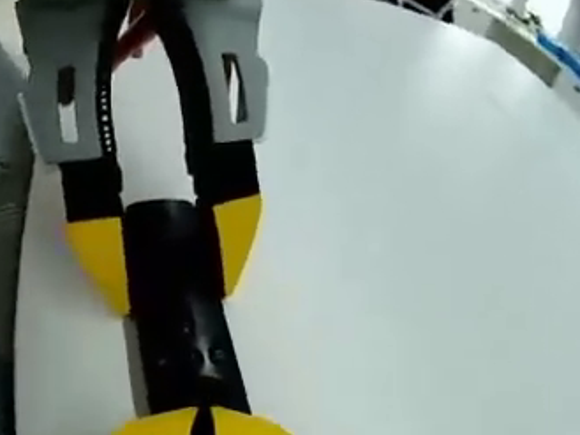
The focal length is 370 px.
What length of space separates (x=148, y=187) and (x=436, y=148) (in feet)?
0.832

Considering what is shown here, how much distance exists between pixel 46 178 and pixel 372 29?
1.833 ft

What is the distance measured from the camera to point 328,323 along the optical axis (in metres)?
0.175

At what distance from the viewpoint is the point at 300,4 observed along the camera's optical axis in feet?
1.854

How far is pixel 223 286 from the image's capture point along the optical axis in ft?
0.516

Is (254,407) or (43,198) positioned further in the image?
(43,198)

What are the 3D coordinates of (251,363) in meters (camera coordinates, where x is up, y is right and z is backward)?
(-0.062, -0.015, -0.150)

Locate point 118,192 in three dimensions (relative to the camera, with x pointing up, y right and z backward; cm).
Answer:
(1.0, -6.3, -12.8)

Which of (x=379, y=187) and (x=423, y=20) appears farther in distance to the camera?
(x=423, y=20)

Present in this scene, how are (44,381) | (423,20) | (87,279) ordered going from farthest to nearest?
(423,20)
(87,279)
(44,381)

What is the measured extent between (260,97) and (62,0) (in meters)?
0.083

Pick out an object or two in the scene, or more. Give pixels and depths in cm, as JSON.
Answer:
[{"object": "remote", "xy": [193, 337], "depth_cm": 13.5}]

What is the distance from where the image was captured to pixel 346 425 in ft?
0.469

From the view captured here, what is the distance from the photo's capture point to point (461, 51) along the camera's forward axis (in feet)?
2.174

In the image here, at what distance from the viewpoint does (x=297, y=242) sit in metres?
0.203

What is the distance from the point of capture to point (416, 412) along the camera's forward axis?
0.506 ft

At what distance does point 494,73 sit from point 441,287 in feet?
2.105

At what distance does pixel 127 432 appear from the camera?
77mm
